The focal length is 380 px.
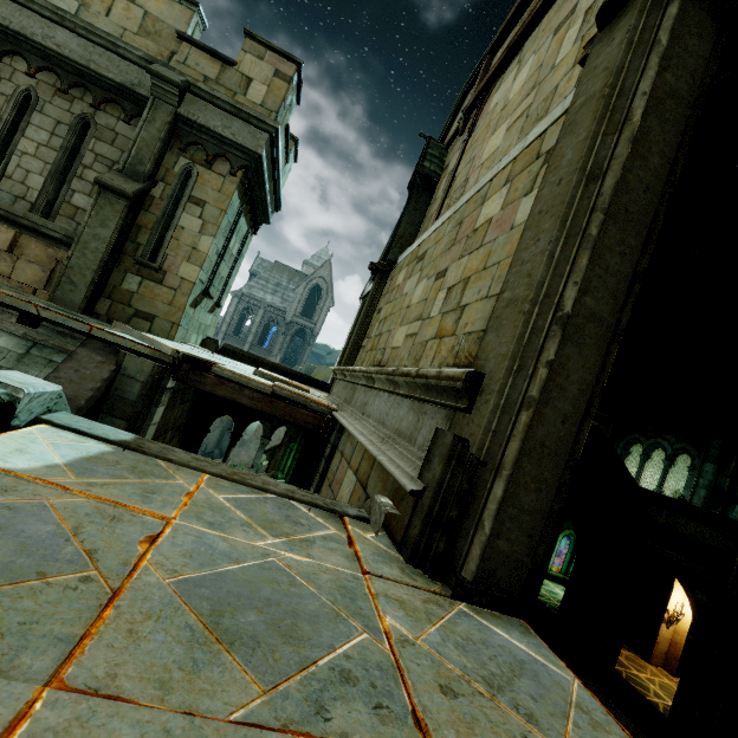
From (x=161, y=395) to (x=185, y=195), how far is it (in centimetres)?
435

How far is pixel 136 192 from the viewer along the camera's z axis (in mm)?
7091

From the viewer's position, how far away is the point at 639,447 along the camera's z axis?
32708 millimetres

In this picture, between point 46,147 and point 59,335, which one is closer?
point 59,335

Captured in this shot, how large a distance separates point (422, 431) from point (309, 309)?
5428cm

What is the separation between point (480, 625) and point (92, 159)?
9780 mm

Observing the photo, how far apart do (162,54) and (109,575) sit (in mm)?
9827

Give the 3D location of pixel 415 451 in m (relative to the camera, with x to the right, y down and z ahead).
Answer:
(0.41, 0.73, 3.36)

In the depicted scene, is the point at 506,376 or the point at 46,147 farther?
the point at 46,147

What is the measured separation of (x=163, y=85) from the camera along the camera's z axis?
23.8ft

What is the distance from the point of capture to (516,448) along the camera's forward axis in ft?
7.49

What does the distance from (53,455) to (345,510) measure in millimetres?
1869

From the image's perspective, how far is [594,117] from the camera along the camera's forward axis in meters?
2.61

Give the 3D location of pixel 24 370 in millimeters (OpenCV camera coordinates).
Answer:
(-4886, 29, 5317)

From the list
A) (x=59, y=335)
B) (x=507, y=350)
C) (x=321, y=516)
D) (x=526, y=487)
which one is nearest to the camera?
(x=526, y=487)

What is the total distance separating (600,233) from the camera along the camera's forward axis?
243cm

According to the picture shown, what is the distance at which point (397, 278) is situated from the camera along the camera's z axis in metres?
8.91

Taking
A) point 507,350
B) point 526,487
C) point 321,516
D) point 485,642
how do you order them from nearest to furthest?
point 485,642, point 526,487, point 507,350, point 321,516

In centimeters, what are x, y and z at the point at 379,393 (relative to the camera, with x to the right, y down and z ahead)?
(14, 35, 540)

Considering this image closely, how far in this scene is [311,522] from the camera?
8.46 ft

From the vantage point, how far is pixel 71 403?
5.18 meters

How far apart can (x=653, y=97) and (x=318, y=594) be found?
3.59m

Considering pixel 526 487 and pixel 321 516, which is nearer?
pixel 526 487
